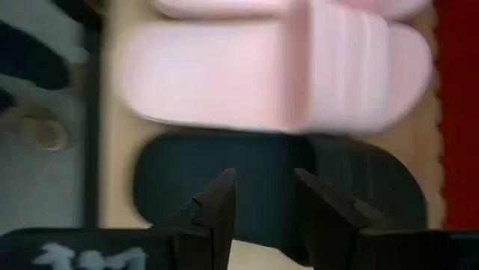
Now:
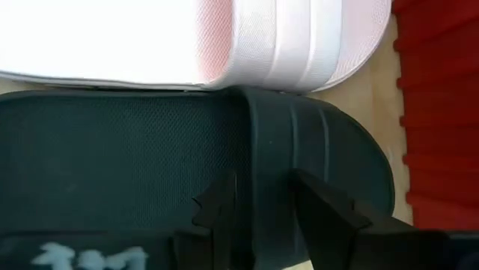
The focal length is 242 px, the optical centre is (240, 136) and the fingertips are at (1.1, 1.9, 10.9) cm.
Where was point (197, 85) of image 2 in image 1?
[278, 130]
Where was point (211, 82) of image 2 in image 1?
[289, 129]
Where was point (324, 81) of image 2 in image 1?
[372, 128]
